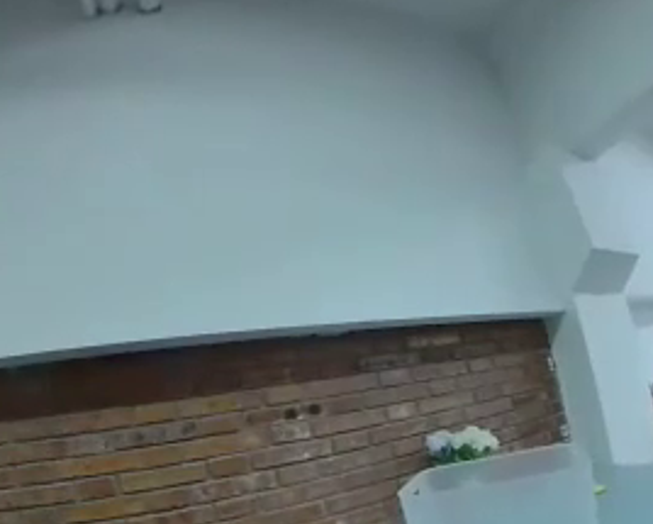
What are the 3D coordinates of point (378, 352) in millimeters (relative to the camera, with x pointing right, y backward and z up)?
(162, -1157, -287)

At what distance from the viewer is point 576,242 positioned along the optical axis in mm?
1257

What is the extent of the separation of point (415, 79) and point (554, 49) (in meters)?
0.673

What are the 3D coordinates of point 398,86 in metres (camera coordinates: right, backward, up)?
(0.276, -1.577, 0.769)

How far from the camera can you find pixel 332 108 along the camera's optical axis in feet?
4.620

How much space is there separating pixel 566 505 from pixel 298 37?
1.832 metres

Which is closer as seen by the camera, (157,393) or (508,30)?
(157,393)

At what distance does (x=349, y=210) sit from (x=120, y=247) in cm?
66.8

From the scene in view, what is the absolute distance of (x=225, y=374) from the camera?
40.44 inches

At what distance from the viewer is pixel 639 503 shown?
21.99 inches

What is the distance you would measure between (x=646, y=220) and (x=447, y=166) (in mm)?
1609

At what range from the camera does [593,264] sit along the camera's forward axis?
1.224 m

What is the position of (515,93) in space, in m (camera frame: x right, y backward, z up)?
(0.909, -1.735, 0.922)

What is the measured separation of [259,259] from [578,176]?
1327mm

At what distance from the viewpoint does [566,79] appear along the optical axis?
1.409m

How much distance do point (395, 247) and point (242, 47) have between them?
1.006 metres

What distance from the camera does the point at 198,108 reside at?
4.150ft

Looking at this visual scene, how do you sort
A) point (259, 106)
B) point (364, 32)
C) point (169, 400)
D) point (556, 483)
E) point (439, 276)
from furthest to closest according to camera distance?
point (364, 32)
point (259, 106)
point (439, 276)
point (169, 400)
point (556, 483)

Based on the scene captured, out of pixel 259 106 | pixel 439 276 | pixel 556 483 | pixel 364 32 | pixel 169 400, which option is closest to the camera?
pixel 556 483

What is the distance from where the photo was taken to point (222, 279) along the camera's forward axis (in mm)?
1020

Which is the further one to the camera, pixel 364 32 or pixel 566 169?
pixel 364 32

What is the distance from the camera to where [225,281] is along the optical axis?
1.019 metres
